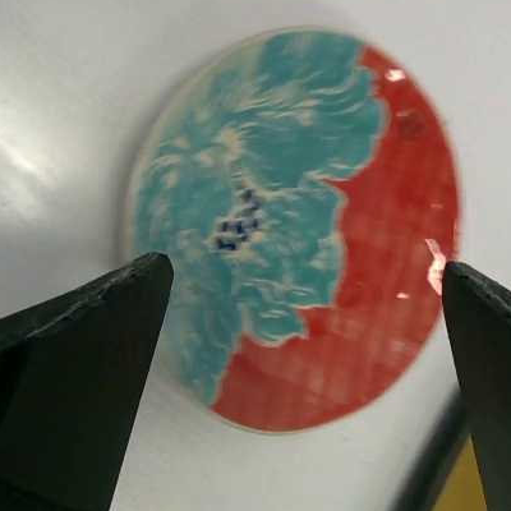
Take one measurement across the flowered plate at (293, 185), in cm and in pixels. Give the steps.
True size ≈ 21.3 cm
Edges: (234, 50), (363, 406)
Size in the image = √((363 - 234)² + (406 - 50)²) = 379 px
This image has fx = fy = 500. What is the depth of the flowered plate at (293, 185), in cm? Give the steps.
Distance from the camera = focal length · true size / size in the image = 500 · 21.3 / 379 = 28.1 cm
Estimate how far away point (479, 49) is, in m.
0.38
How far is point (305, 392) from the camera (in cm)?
28.0
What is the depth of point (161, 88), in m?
0.24
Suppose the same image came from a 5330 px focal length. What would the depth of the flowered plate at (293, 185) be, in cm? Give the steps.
Distance from the camera = focal length · true size / size in the image = 5330 · 21.3 / 379 = 299.5 cm
